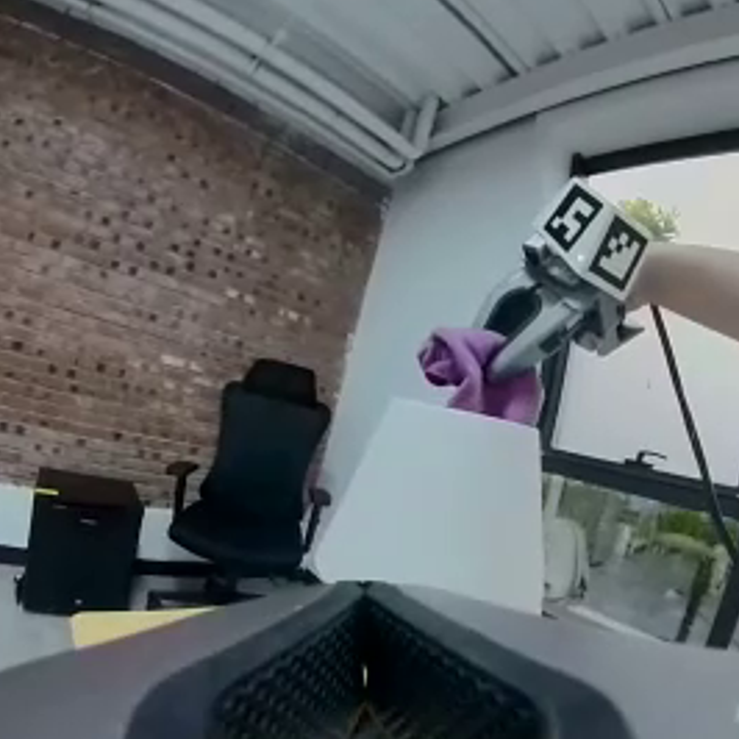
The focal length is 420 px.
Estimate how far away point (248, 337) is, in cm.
212.8
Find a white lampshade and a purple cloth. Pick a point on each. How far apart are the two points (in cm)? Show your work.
White lampshade: at (443, 504), depth ~ 31.4 cm
Purple cloth: at (454, 359), depth ~ 36.9 cm
Gap in the image plane ~ 11.6 cm
Depth gap = 36.9 - 31.4 = 5.5 cm
Distance = sqrt(gap in the image plane**2 + depth gap**2) = sqrt(11.6**2 + 5.5**2) = 12.8 cm
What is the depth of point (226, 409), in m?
1.849
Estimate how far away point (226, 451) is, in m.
1.801
